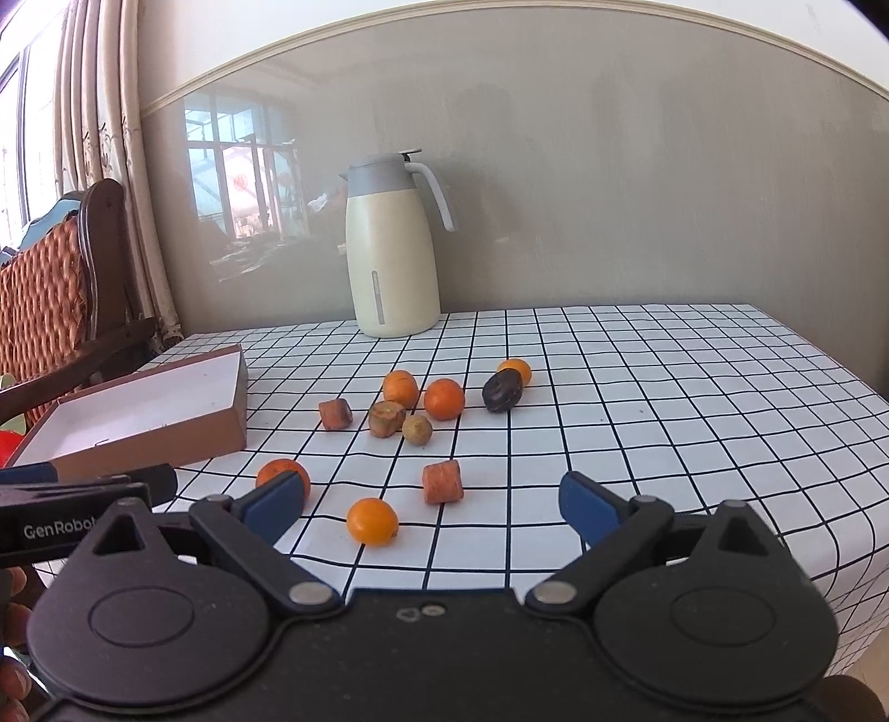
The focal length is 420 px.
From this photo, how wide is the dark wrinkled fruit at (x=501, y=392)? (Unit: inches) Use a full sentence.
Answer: The true width of the dark wrinkled fruit at (x=501, y=392) is 1.6 in.
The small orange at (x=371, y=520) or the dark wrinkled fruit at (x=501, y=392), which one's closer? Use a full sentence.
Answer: Of the small orange at (x=371, y=520) and the dark wrinkled fruit at (x=501, y=392), the one nearer the lens is the small orange.
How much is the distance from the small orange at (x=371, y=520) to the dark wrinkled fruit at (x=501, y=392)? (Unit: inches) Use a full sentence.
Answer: A string stretched from the small orange at (x=371, y=520) to the dark wrinkled fruit at (x=501, y=392) would measure 7.1 in.
